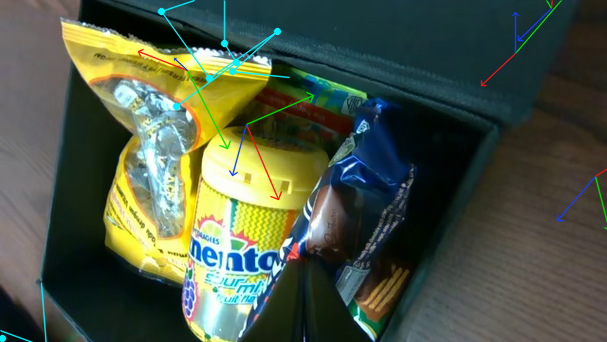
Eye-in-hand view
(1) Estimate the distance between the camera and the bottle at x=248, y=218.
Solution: ~114 millimeters.
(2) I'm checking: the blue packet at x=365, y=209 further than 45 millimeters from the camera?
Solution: Yes.
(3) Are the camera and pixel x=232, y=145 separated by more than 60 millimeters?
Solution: Yes.
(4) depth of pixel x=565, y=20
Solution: ~74 millimeters.
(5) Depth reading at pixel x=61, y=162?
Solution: ~175 millimeters.
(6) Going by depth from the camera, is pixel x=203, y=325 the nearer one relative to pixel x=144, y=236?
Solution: Yes.
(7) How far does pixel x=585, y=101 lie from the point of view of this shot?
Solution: ~125 millimeters.
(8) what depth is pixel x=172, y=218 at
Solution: ~144 millimeters.
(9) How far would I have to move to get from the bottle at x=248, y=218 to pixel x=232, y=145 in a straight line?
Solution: ~29 millimeters.
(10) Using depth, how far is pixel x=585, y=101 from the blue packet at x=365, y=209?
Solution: ~109 millimeters.
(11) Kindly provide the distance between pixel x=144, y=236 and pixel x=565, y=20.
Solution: ~186 millimeters.
